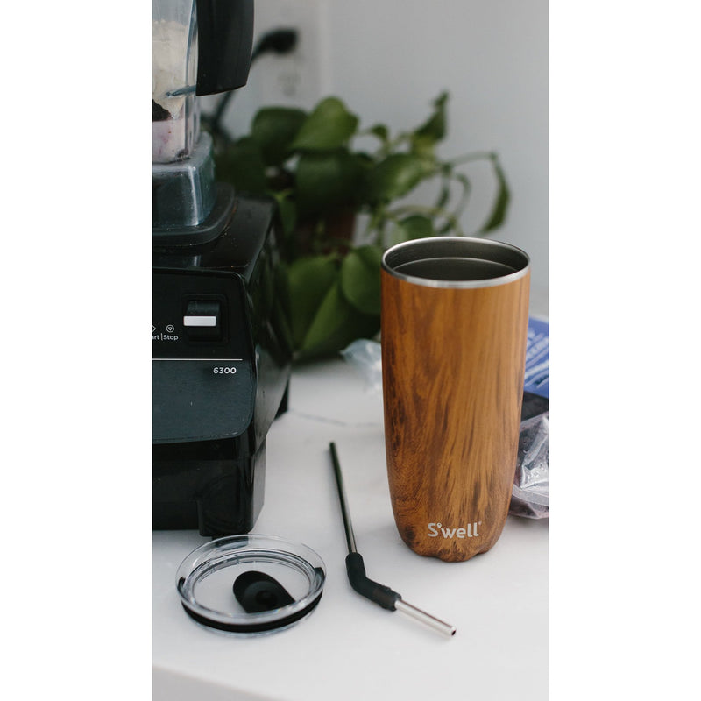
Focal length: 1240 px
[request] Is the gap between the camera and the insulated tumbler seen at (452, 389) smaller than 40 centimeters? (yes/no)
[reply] no
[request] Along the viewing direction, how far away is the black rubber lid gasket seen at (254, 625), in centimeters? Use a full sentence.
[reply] From where the picture was taken, the black rubber lid gasket seen at (254, 625) is about 72.0 centimeters away.
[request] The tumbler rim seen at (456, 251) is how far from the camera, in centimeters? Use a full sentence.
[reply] The camera is separated from the tumbler rim seen at (456, 251) by 78.1 centimeters.
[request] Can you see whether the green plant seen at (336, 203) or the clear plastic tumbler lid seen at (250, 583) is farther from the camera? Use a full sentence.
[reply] Depth comparison of the green plant seen at (336, 203) and the clear plastic tumbler lid seen at (250, 583): the farther is the green plant.
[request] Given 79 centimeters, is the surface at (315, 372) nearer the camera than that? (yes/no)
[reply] no
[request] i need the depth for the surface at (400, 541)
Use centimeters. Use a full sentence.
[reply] As far as I can tell, the surface at (400, 541) is 81.0 centimeters from the camera.
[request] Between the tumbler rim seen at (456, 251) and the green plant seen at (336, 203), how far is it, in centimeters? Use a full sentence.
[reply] Measured point to point, the green plant seen at (336, 203) and the tumbler rim seen at (456, 251) are 35.1 centimeters apart.
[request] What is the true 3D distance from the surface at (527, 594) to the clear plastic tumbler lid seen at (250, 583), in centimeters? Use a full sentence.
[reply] Taking depth into account, the surface at (527, 594) and the clear plastic tumbler lid seen at (250, 583) are 17.0 centimeters apart.
